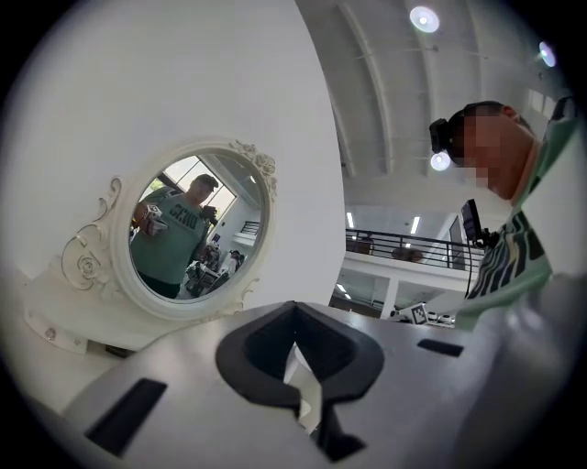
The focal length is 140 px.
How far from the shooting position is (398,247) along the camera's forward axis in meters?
3.396

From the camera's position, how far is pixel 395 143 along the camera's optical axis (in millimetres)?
3498

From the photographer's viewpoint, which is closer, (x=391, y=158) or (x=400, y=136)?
(x=400, y=136)

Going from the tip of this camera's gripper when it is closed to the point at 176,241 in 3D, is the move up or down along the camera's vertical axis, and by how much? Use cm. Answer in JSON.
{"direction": "up", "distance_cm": 3.3}

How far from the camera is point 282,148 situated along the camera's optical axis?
62.3cm

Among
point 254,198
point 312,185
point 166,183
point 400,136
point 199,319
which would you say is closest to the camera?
point 166,183

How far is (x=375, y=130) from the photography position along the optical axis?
349.4 cm

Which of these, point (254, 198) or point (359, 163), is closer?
point (254, 198)

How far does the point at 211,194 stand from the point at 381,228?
268.53 inches

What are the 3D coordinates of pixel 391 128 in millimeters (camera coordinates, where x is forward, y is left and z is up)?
(3230, -3185, 3431)

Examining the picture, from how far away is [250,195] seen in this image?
21.86 inches

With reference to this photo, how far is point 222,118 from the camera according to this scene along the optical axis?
369 mm

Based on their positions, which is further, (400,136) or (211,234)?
(400,136)

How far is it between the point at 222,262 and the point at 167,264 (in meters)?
0.196

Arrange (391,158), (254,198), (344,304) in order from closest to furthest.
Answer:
(254,198)
(391,158)
(344,304)

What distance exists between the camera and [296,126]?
695mm

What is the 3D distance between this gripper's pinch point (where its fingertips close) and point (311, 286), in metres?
1.070

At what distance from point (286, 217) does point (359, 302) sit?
6.740 metres

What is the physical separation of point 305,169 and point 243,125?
471mm

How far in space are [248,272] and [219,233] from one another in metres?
0.202

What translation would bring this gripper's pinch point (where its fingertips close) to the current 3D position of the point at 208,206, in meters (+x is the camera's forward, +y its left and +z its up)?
(0.321, 0.296, 0.151)

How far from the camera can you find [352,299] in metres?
5.891

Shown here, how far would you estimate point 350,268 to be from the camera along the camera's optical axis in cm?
345.1

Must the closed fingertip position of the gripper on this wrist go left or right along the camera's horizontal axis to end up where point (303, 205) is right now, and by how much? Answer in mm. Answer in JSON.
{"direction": "right", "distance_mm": 59}

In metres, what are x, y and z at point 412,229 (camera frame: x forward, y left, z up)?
(4.919, -5.223, 0.237)

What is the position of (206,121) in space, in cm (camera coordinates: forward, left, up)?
(33.3, 27.8, 37.2)

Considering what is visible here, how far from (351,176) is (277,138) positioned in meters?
5.477
